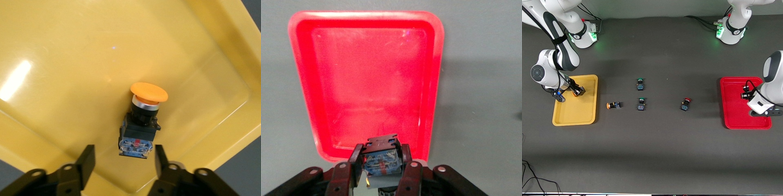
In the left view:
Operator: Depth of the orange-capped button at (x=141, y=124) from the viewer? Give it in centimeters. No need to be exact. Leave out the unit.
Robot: 16
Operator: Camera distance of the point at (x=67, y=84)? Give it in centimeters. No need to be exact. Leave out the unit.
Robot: 17
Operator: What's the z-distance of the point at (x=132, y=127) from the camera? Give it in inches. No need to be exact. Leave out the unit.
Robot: 6
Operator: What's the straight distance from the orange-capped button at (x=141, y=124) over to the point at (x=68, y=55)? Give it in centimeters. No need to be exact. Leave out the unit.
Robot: 10
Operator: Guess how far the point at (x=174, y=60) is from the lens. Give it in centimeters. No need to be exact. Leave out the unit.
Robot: 17
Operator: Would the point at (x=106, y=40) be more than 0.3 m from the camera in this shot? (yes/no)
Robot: no
